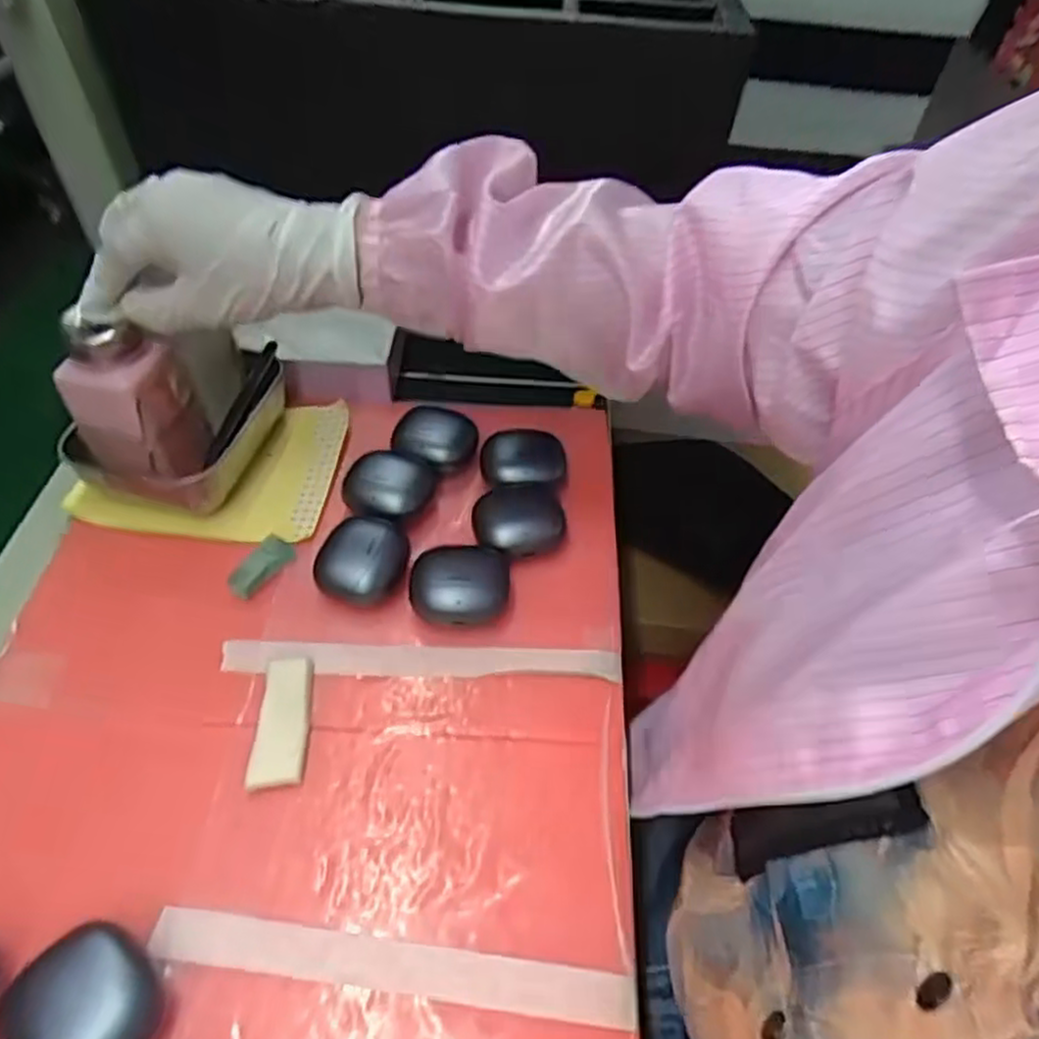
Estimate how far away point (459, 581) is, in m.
0.415
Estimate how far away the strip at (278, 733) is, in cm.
37.9
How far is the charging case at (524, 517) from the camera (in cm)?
46.0
